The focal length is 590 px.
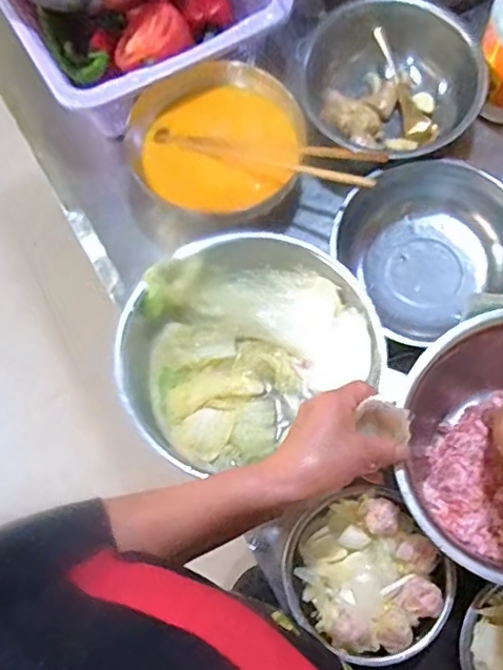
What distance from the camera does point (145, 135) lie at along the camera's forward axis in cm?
71.6

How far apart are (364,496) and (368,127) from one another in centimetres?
45.2

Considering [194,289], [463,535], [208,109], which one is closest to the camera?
[463,535]

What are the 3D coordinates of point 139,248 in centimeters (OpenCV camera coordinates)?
(-14.0, -10.4, 79.3)

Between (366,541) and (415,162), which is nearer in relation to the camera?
(366,541)

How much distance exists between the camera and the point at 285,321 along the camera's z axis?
640mm

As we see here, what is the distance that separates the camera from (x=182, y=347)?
2.079ft

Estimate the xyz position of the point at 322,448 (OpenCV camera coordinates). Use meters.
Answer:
(0.053, 0.085, 0.426)

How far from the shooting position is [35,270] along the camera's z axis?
70.92 inches

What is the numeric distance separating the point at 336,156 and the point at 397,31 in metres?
0.203

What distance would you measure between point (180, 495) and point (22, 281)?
5.088 feet

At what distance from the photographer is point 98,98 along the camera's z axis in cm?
67.8

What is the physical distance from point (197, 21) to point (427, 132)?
0.299 metres

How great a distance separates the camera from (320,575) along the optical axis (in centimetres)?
50.4

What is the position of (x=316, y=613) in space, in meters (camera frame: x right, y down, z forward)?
(0.058, 0.249, 0.494)

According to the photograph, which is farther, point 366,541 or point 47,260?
point 47,260

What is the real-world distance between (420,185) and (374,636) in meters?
0.479

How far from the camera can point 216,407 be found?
0.608m

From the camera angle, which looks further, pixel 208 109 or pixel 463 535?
pixel 208 109

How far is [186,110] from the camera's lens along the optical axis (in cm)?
72.2

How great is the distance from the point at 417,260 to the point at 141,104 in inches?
13.88

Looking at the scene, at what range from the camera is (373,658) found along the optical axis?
0.462 metres

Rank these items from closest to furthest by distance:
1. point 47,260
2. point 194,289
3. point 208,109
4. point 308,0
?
point 194,289 → point 208,109 → point 308,0 → point 47,260
